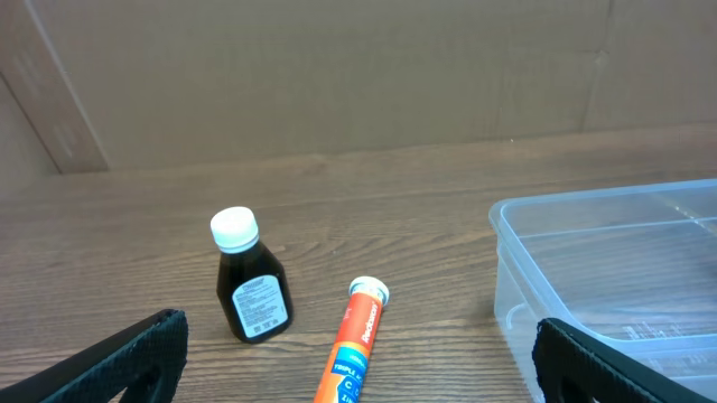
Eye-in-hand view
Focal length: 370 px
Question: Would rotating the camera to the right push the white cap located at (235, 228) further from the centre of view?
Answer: Yes

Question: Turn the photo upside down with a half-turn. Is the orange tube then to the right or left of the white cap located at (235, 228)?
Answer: Left

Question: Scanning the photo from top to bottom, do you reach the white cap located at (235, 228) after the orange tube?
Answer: No

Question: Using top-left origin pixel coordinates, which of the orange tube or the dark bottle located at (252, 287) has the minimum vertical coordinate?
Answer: The dark bottle

